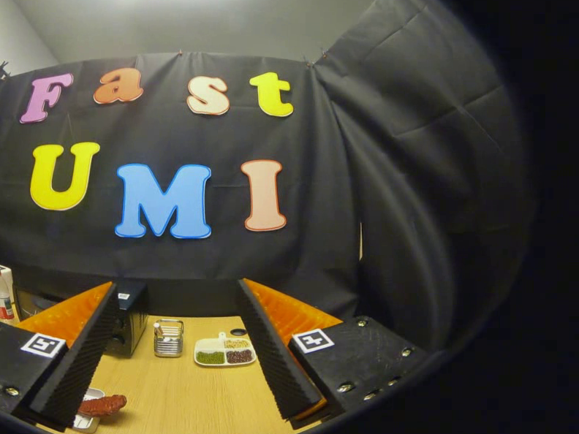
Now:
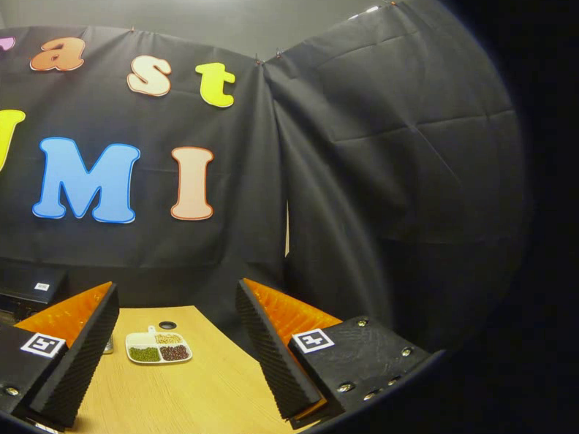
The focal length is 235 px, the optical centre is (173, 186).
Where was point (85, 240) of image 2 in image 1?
[164, 255]
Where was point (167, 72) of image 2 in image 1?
[223, 90]
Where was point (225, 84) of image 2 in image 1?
[281, 92]
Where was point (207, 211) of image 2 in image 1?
[281, 221]
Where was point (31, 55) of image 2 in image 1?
[93, 89]
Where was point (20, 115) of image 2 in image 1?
[95, 146]
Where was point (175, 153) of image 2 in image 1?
[245, 167]
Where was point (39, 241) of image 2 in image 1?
[122, 258]
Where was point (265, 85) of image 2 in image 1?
[320, 87]
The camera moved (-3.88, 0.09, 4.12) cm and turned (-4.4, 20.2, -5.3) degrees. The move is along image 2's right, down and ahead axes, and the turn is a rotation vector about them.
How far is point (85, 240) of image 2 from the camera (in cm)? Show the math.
In image 1: (164, 255)
Lens distortion: too large to triangulate
Depth: about 71.6 cm
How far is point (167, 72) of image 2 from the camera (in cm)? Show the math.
In image 1: (223, 90)
Lens distortion: too large to triangulate
Depth: about 90.7 cm
